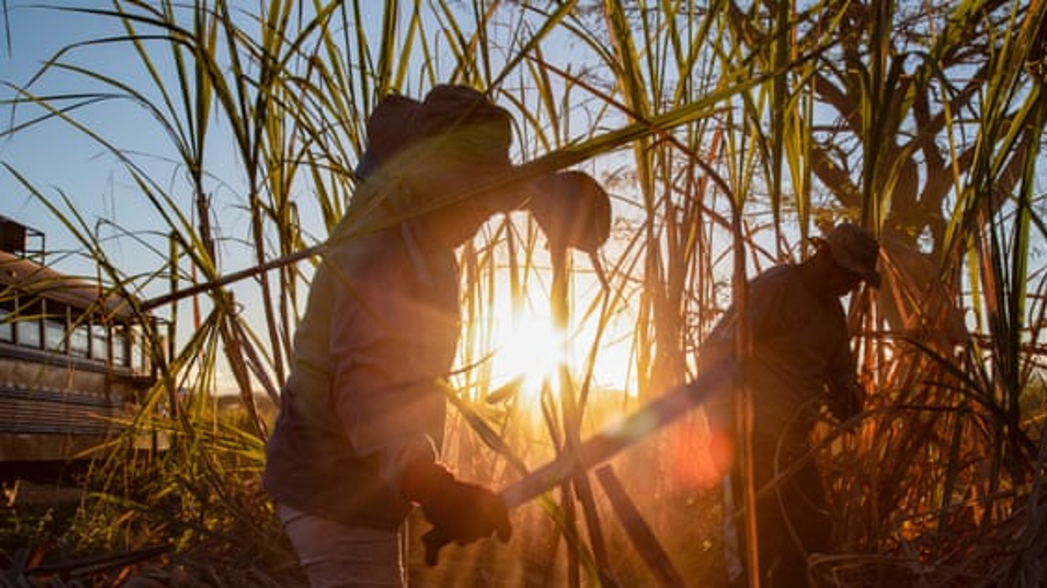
What depth would a depth sensor at the camera report for the white trousers, in feet? Return JSON.
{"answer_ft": 7.6}
Say how far the work glove at x=454, y=508 is from the sun hat with neck flap at x=488, y=147. Measure in feet. Return JSON.
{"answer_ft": 2.2}
Find the distance between the long-sleeved shirt at x=365, y=378 and the camera. Measure in feet. Return JSON.
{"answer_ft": 6.9}
How far away does the spot at x=359, y=283 sit from the point where this was shot, in feet? Return JSON.
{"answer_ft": 7.1}
For the log: distance between the white trousers at x=350, y=585 and the long-sleeved shirt at x=365, y=378, in feet? Return JSON.
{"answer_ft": 1.5}
I'm wondering how far the spot at x=372, y=423 is from the spot at x=378, y=257. Measure in feet. Return JSON.
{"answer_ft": 1.0}
From the camera, how far is the work glove at x=454, y=508, in feet? Return JSON.
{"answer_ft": 6.2}
Tell me the distance from the viewpoint to the sun hat with neck flap at x=488, y=147. Measure in feet. Return JSON.
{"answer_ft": 7.0}
